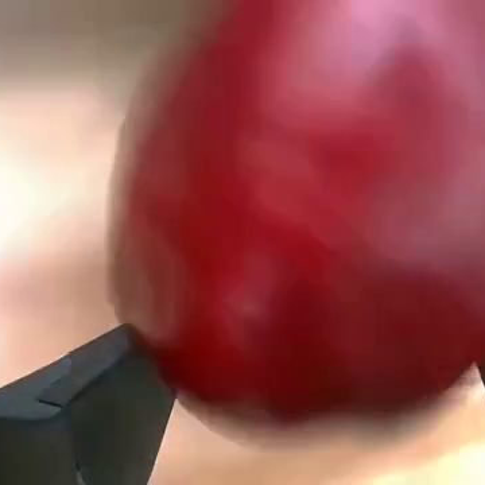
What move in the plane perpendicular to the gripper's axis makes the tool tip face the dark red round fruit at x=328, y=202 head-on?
0.5 centimetres left and 3.8 centimetres up should do it.
